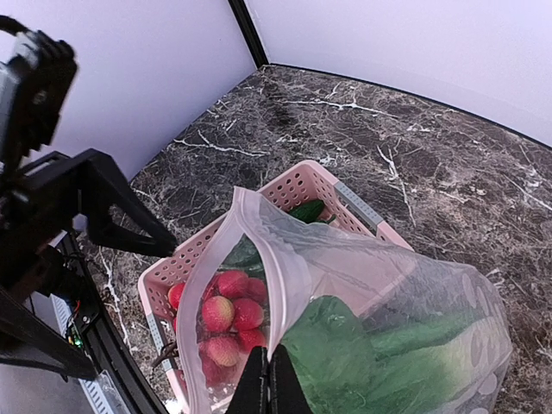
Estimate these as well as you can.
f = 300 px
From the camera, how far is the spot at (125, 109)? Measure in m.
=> I'd say 0.632 metres.
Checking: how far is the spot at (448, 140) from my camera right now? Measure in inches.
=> Roughly 17.2 inches.
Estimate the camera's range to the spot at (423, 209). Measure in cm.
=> Close to 38.7 centimetres.
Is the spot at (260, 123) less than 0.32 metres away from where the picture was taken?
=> no
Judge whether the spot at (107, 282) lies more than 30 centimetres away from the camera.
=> yes
